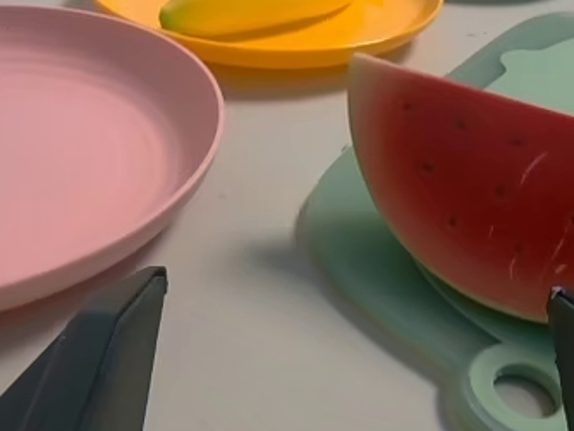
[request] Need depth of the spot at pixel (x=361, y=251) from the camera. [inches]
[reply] 9.5 inches
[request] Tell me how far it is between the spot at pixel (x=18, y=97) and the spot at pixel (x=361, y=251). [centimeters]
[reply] 16.9 centimeters
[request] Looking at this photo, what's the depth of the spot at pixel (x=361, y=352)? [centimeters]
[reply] 20.9 centimeters
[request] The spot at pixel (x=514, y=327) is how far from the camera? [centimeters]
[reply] 21.0 centimeters
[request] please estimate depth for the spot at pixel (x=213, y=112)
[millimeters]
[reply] 270 millimeters
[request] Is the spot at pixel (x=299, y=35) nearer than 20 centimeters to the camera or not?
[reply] No
